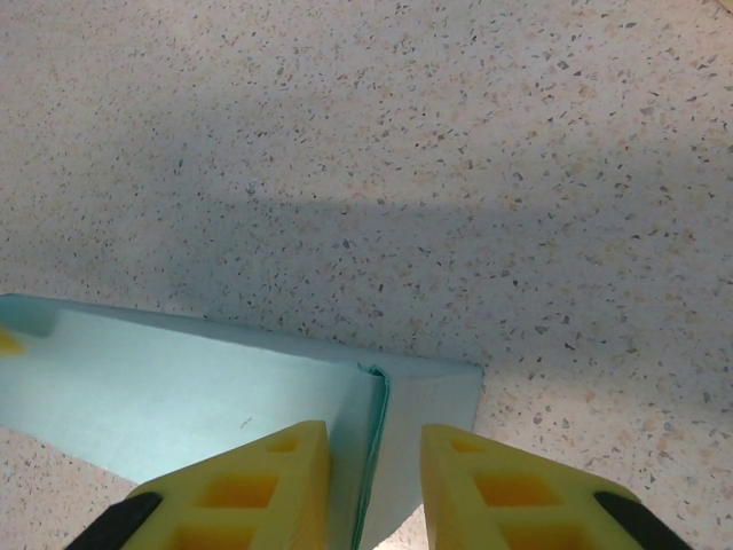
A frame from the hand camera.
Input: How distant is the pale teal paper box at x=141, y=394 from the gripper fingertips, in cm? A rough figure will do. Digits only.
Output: 7
